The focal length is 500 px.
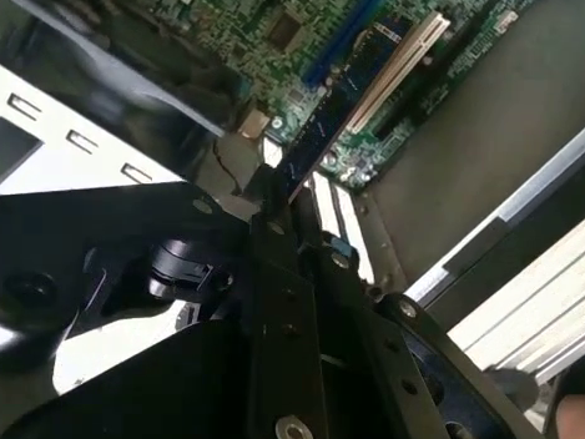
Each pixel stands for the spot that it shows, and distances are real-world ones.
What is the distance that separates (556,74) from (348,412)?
0.24 m

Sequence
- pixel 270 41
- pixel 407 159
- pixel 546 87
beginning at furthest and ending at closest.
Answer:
pixel 407 159, pixel 270 41, pixel 546 87

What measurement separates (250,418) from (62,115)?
141 millimetres

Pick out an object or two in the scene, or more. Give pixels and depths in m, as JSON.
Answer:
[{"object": "ram", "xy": [321, 131], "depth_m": 0.148}]

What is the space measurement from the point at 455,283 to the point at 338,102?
0.353 ft

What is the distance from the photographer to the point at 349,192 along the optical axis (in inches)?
14.18

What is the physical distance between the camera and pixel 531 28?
0.29m

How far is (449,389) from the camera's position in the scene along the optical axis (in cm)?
10.3

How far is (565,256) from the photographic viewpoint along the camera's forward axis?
1.379 feet

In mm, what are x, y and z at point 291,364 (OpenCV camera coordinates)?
(0, 22, 76)

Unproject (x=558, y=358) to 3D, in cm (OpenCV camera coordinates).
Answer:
(25.4, 13.3, 48.8)

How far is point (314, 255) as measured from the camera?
0.12m

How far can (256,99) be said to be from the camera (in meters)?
0.32

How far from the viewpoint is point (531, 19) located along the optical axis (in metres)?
0.30

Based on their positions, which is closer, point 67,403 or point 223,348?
point 67,403

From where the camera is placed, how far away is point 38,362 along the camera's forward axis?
0.218ft

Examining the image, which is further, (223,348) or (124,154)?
(124,154)

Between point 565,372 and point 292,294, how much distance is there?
0.85m
